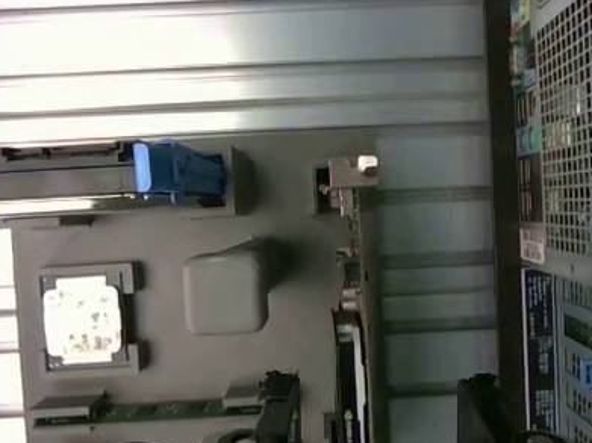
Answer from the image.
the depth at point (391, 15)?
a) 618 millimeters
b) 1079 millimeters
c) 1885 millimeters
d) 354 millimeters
d

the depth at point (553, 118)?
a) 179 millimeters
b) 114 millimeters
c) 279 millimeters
c

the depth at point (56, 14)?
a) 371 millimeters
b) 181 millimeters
a

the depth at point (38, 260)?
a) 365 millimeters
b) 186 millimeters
a

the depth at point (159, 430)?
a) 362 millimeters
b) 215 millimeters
a

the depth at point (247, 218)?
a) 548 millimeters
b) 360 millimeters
b

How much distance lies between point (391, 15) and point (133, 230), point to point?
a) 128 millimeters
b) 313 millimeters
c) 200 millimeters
c

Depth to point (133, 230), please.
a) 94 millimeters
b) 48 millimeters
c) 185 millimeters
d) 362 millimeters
d

